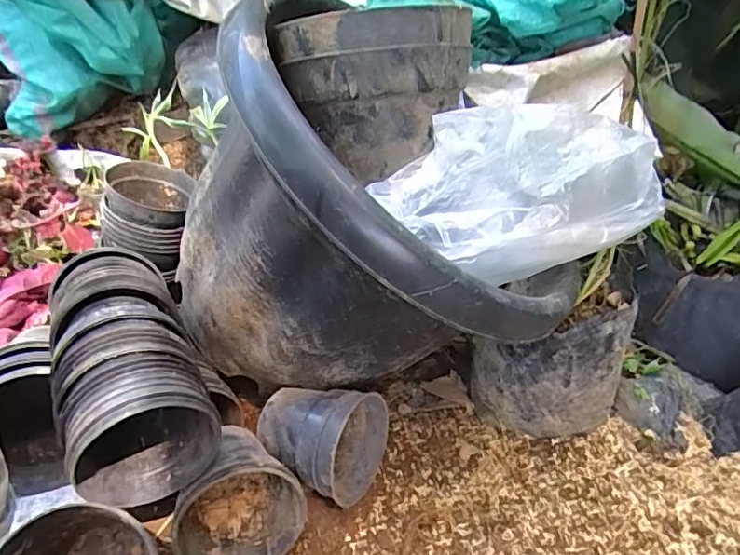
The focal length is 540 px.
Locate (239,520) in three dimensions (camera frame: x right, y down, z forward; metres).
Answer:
(-0.142, 0.263, 0.582)

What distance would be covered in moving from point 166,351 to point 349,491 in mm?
277

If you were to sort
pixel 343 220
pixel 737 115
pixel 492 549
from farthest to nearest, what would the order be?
pixel 737 115 > pixel 492 549 > pixel 343 220

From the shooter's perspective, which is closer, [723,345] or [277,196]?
[277,196]

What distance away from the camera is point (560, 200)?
0.51 meters

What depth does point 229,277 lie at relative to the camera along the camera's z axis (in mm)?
567

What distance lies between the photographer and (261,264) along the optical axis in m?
0.54

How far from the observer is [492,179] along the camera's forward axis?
529 mm

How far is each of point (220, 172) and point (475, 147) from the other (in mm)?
277

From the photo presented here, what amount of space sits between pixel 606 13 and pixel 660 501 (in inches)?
28.99

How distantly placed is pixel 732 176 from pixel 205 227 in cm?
95.3

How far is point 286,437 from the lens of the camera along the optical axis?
59.7 centimetres

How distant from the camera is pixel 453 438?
27.97 inches

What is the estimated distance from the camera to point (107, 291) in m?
0.54

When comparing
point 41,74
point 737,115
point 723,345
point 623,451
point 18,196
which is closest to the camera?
point 623,451

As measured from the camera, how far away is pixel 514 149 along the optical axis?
51.9 centimetres

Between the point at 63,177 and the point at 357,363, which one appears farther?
the point at 63,177

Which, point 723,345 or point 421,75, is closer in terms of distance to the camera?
point 421,75

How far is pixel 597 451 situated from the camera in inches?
26.16

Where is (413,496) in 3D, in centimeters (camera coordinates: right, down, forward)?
(5.1, 25.7, 63.1)

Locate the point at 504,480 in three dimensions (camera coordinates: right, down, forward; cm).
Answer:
(16.0, 24.1, 63.8)

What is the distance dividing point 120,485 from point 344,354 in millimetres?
246

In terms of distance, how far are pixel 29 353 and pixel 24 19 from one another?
0.63 metres
